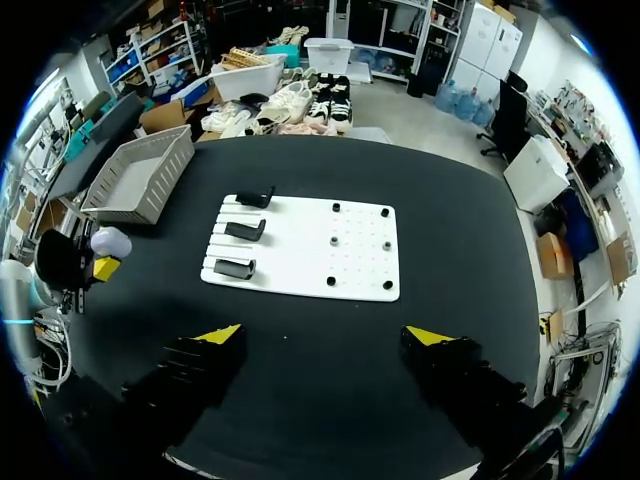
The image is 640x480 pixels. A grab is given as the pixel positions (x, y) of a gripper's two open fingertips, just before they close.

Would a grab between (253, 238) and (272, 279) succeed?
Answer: No

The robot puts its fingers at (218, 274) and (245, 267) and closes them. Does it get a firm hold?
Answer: No

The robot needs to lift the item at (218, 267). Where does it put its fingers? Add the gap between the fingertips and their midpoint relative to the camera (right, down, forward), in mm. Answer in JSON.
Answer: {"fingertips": [[236, 286], [241, 258]], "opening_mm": 41, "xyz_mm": [-122, 30, 284]}

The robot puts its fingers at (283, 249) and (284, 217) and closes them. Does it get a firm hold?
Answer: No

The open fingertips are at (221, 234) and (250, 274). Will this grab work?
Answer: No

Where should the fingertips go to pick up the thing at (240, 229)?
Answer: [[245, 247], [251, 223]]

